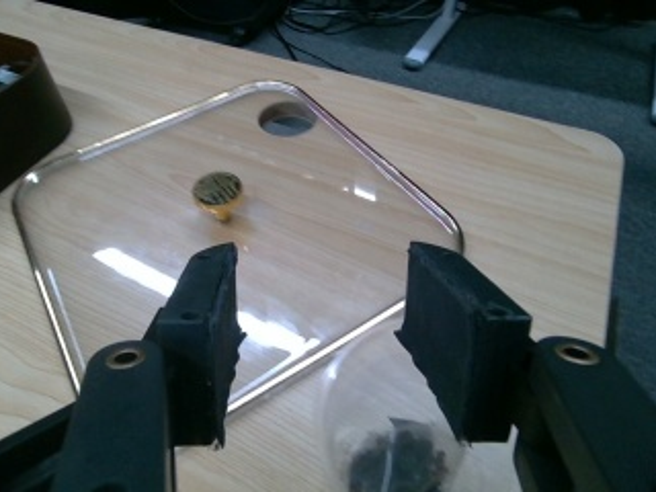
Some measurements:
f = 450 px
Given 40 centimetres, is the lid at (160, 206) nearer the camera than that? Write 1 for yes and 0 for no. 1
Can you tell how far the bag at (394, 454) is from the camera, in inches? 8.5 inches
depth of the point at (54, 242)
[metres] 0.287 metres
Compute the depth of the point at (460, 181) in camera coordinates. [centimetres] 33.6 centimetres
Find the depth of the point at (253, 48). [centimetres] 172.4 centimetres
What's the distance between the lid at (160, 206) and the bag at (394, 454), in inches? 8.7 inches
